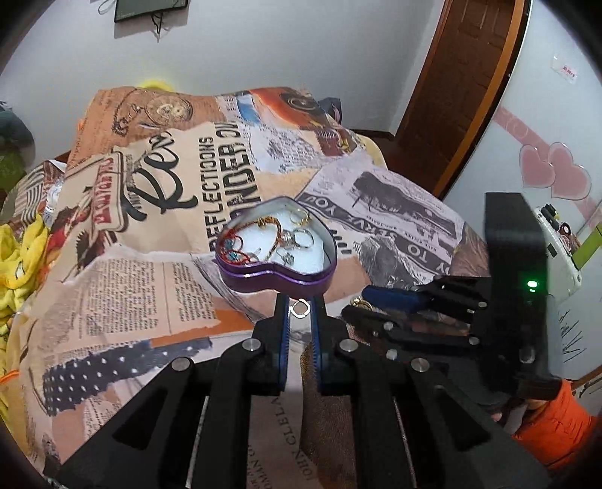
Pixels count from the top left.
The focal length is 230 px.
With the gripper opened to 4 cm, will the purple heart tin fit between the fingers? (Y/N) N.
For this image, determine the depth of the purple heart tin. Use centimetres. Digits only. 17.7
